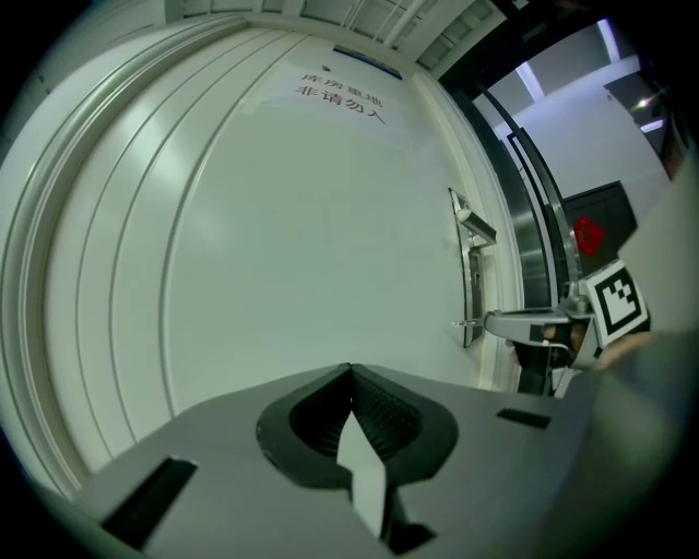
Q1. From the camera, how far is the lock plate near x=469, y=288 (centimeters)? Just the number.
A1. 27.9

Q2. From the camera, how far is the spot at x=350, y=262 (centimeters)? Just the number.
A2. 19.1

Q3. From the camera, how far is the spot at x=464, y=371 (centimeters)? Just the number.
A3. 25.9

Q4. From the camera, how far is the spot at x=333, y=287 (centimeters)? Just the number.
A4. 17.9

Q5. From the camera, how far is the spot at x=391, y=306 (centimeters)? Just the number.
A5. 20.7

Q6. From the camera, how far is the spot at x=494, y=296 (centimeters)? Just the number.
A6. 30.1

